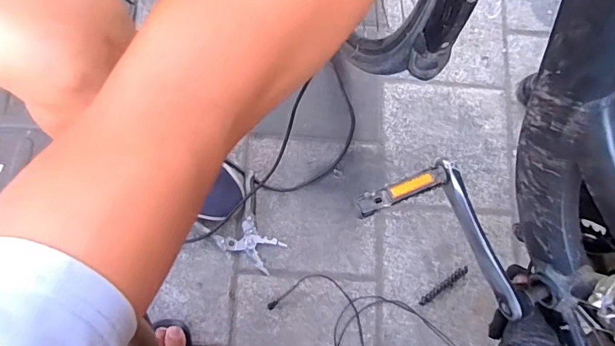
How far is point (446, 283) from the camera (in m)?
0.809
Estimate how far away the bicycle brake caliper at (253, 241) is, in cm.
81.1
